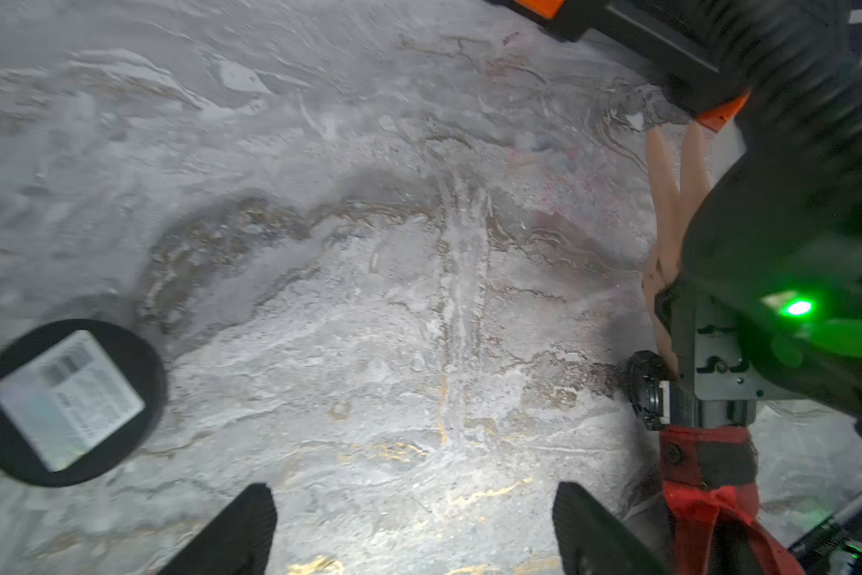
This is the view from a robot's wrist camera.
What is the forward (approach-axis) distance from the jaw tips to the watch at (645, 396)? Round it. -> 14 centimeters.
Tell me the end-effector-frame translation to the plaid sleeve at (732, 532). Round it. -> 20 centimeters right / 13 centimeters down / 8 centimeters forward.
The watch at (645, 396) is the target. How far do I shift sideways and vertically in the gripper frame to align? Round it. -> 17 centimeters right / 8 centimeters down.
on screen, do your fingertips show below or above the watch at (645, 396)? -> Below.
